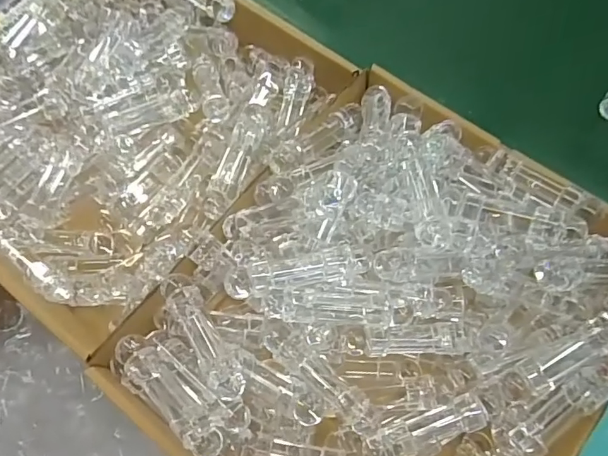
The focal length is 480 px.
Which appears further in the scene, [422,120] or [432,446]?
[422,120]

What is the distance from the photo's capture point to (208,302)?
0.369m

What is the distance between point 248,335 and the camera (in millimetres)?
339

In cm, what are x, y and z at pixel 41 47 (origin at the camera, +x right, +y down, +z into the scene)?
(-22.7, -15.3, 44.6)

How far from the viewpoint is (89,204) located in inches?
16.81

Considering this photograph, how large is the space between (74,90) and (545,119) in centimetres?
51.5

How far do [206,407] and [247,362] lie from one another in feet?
0.134

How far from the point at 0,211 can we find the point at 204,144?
0.567 ft

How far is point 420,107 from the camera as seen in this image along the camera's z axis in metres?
0.372

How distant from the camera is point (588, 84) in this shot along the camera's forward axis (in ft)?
1.723

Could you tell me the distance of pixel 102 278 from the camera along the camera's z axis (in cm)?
36.2

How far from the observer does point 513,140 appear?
0.643 metres

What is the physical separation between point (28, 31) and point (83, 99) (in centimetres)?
8.0

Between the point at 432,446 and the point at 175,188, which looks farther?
the point at 175,188

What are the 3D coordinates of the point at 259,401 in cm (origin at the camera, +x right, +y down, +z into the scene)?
(-3.0, 12.1, 32.1)

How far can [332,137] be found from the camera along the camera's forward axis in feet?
1.274

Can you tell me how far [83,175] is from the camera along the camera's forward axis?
16.07 inches

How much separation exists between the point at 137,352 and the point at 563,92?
0.537 m

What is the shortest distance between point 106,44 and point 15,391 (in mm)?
358

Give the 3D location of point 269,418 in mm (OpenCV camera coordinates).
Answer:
(-23, 130, 313)
